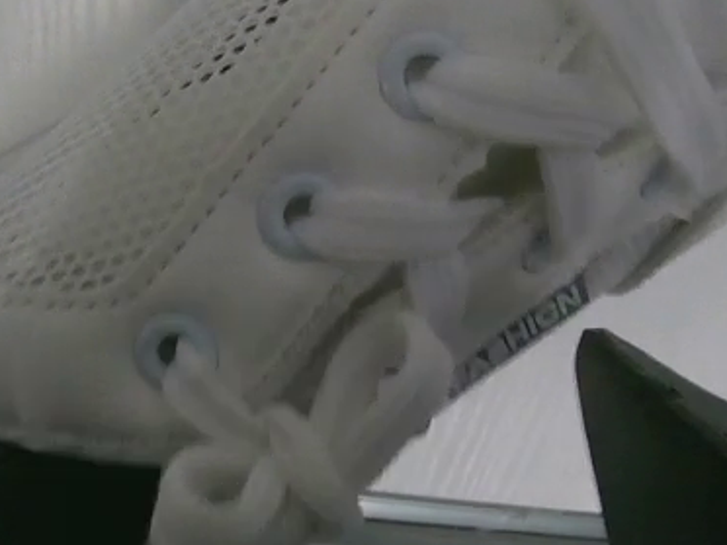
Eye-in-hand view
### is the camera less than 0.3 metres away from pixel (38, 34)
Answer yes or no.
Yes.

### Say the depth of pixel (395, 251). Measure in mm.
84 millimetres.

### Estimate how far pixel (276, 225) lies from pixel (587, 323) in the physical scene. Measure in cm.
12.2 centimetres.

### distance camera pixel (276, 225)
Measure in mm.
79 millimetres.

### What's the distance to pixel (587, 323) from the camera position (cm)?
18.3 centimetres.

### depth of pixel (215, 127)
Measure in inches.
3.1 inches.

